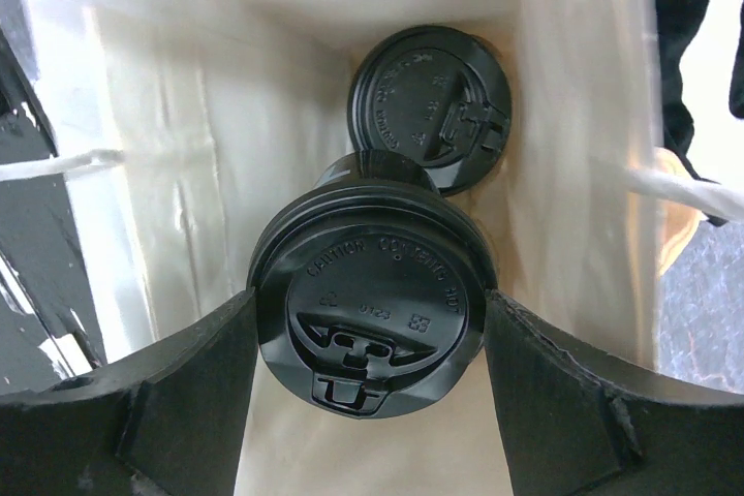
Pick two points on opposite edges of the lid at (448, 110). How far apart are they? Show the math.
Physical size ≈ 8.1 cm
Edge pixels: (361, 64), (506, 141)
Apparent size = √((506 − 361)² + (141 − 64)²) = 164 px
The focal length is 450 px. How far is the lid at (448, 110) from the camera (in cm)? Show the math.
Distance = focal length × physical size ÷ apparent size = 450 × 8.1 ÷ 164 = 22.2 cm
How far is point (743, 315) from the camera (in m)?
0.54
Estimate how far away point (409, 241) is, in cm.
13.5
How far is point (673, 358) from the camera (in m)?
0.53
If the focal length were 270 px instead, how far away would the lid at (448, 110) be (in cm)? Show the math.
Distance = focal length × physical size ÷ apparent size = 270 × 8.1 ÷ 164 = 13.3 cm
